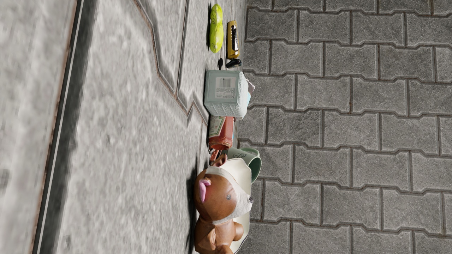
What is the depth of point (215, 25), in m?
0.683
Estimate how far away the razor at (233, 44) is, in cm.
114.3
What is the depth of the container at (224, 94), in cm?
71.9
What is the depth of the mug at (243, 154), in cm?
91.0
